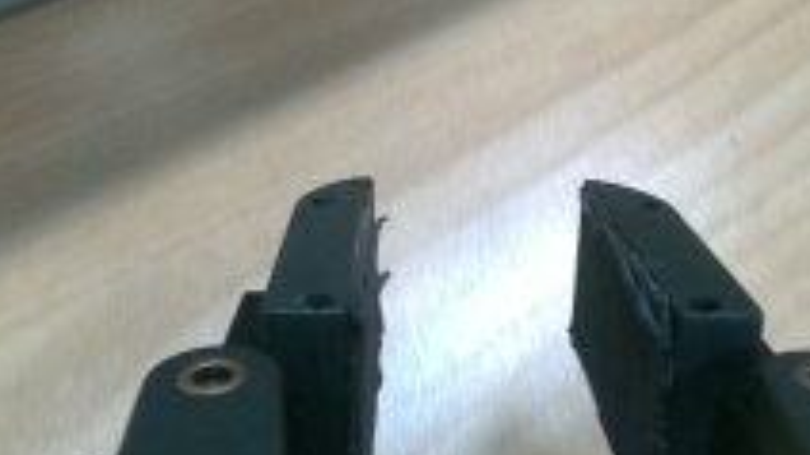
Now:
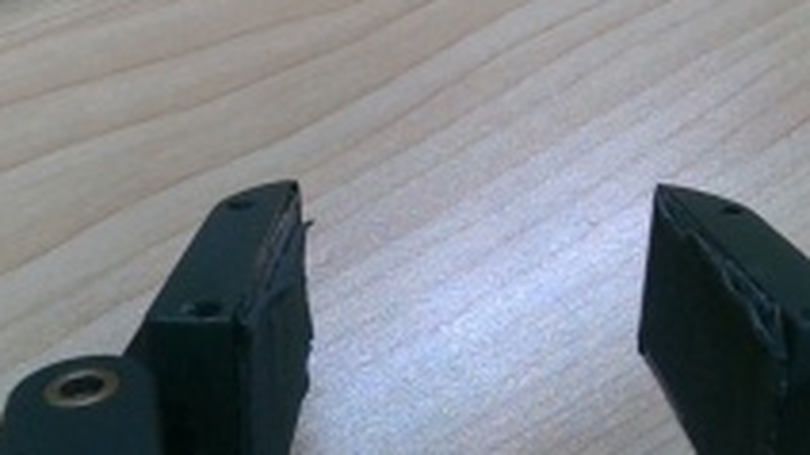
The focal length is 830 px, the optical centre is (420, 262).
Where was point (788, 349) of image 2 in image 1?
on the gripper
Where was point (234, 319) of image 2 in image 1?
on the gripper
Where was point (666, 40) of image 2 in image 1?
[513, 451]
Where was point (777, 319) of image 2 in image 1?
on the gripper
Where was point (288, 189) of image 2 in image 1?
on the gripper
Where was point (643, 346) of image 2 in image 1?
on the gripper
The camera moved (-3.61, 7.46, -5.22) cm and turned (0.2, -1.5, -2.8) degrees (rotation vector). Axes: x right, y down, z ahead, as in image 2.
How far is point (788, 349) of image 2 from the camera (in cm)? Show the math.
In image 1: it moves with the camera, so can't triangulate
Depth ≈ 7.5 cm
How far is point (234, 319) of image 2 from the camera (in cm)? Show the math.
In image 1: it moves with the camera, so can't triangulate
Depth ≈ 7.8 cm
